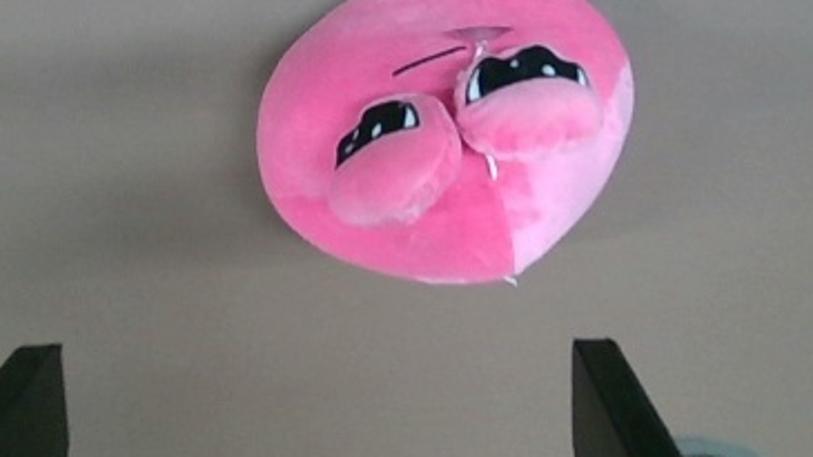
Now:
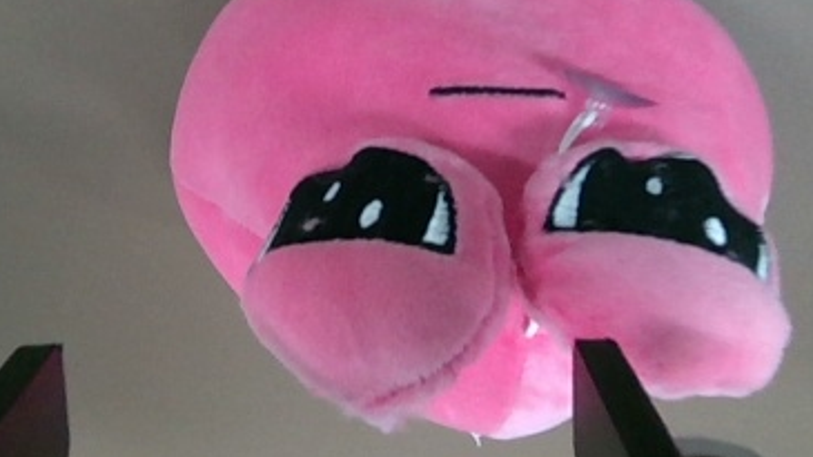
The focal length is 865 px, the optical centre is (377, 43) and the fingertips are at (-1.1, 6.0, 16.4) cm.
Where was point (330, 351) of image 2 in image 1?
[376, 192]
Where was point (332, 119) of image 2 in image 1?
[346, 109]
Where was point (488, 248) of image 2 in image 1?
[438, 120]
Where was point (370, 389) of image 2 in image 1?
[402, 197]
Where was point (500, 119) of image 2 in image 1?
[434, 72]
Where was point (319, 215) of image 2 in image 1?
[352, 143]
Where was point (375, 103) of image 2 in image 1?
[366, 91]
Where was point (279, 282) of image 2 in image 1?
[343, 179]
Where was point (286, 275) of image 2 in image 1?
[345, 175]
